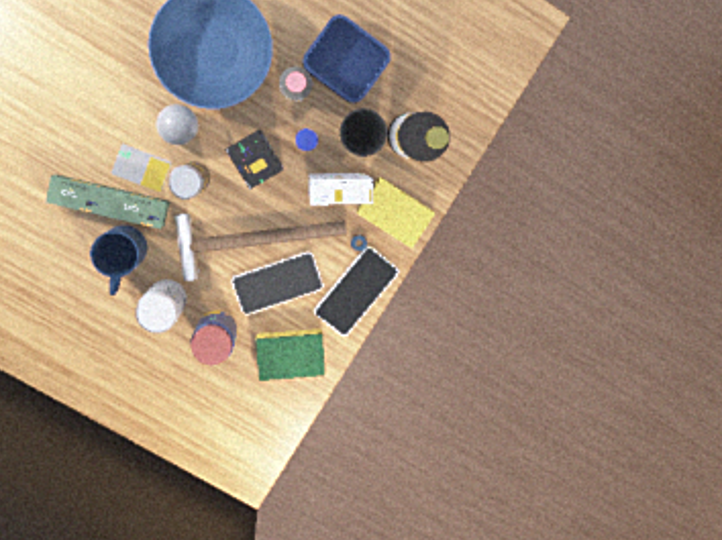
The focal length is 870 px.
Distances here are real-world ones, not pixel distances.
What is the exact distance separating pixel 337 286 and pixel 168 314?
11.65 inches

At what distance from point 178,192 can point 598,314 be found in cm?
133.9

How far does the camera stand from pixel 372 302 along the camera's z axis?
1525 millimetres

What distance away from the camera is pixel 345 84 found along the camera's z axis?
146.4 centimetres

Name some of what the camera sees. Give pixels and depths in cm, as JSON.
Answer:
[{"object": "bottle", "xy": [419, 135], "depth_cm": 125.7}, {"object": "phone", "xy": [355, 292], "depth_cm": 151.9}, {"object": "sponge", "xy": [396, 212], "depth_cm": 147.9}, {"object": "box", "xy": [253, 159], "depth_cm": 135.0}]

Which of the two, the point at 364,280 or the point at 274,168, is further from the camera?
the point at 364,280

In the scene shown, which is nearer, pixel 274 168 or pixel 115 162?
pixel 274 168

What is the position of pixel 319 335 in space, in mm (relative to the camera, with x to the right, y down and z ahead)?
(-71, 111, 1494)

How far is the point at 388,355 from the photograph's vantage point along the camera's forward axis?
226.8 centimetres

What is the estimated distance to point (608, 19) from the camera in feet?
7.120

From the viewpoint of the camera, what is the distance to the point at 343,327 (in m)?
1.528

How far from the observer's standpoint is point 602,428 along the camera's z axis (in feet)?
7.709

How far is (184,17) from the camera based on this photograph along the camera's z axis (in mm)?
1412

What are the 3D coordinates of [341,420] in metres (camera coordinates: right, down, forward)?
(-0.050, 0.393, 2.287)

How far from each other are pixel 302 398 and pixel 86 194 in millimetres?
505

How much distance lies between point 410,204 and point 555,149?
2.846 ft

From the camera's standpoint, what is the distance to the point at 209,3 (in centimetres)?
140.6
